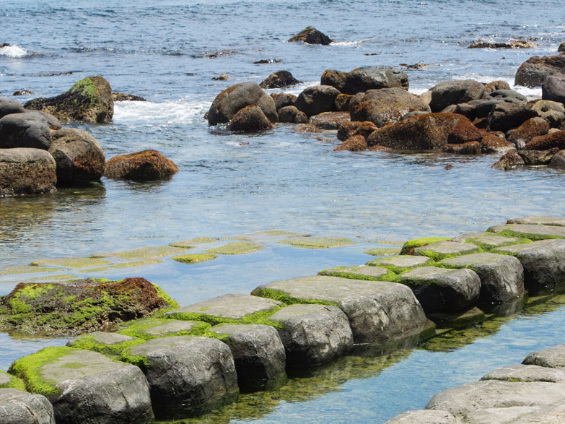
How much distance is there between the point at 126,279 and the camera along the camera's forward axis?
762 centimetres

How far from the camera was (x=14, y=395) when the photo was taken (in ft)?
16.8

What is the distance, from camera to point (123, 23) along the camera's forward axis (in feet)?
184

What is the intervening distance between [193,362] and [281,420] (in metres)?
0.59

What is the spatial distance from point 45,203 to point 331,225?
4526mm

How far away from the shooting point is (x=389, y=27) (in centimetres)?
5324

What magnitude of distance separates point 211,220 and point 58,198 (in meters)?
3.14

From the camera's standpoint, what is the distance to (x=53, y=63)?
123 ft

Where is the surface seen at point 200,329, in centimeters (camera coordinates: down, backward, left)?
(71, -630, 50)

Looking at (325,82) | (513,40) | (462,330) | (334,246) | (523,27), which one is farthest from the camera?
(523,27)

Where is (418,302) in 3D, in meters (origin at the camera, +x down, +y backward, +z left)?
(0.64, -7.42, -0.96)

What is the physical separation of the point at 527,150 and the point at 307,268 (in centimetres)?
969

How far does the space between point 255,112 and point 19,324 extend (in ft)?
51.3

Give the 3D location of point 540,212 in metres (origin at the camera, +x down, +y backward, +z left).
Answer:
(0.00, -12.95, -3.19)

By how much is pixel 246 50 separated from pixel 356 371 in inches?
1401

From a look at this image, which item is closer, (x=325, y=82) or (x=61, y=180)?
(x=61, y=180)

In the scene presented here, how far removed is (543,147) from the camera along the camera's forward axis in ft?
58.7

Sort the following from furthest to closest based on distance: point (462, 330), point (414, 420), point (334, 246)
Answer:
1. point (334, 246)
2. point (462, 330)
3. point (414, 420)

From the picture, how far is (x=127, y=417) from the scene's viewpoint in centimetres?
549

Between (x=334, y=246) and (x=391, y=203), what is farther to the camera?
(x=391, y=203)

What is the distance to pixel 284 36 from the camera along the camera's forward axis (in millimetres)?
48341

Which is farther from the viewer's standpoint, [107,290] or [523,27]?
[523,27]

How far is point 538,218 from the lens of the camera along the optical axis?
9853 millimetres
